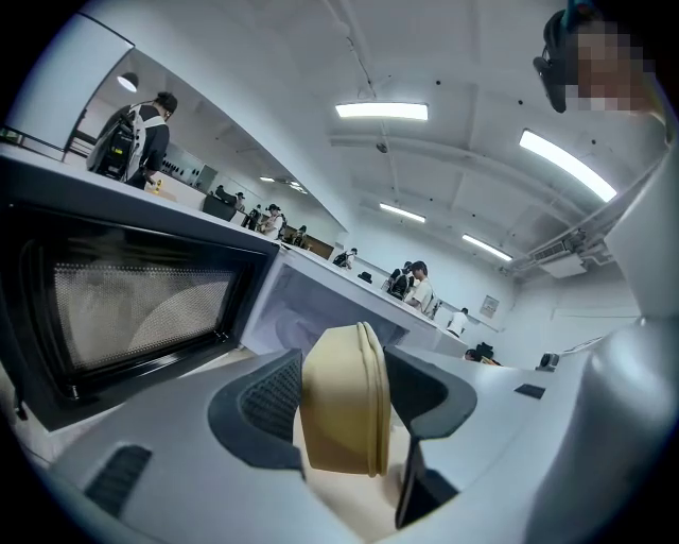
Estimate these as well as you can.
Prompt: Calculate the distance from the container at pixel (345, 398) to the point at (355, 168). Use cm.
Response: 450.2cm

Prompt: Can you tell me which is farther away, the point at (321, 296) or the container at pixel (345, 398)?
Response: the point at (321, 296)

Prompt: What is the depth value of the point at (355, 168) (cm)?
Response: 366.6cm

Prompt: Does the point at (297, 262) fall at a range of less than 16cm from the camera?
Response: no

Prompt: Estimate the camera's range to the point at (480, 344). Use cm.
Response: 351.8cm

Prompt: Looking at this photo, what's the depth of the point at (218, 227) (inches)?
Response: 5.6in

